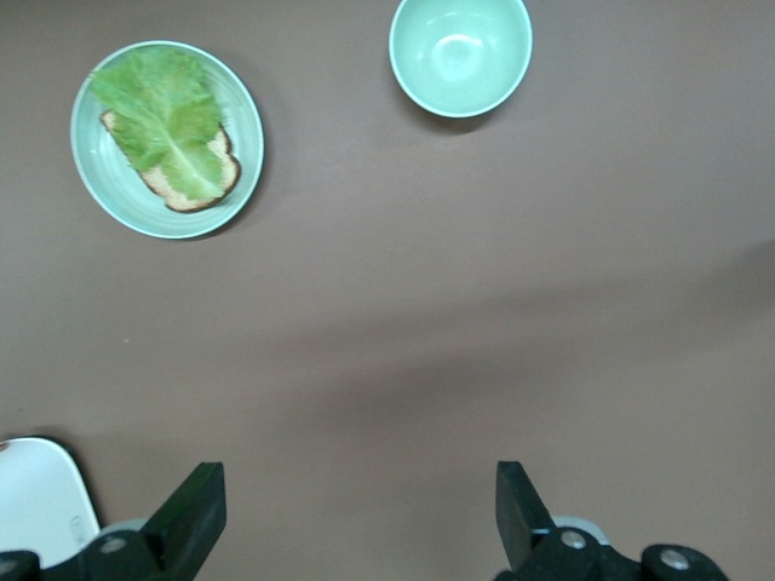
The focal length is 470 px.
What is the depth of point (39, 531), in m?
0.50
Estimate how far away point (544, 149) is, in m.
0.51
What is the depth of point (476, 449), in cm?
56.3
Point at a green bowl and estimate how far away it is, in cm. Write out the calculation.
Position in the image: (458, 51)
Endpoints: (390, 58), (529, 58)
Span in pixels = 529 − 390 = 139 px
Actual span ≈ 13.2 cm
Depth = focal length × actual span / span in pixels = 470 × 13.2 / 139 = 44.6 cm
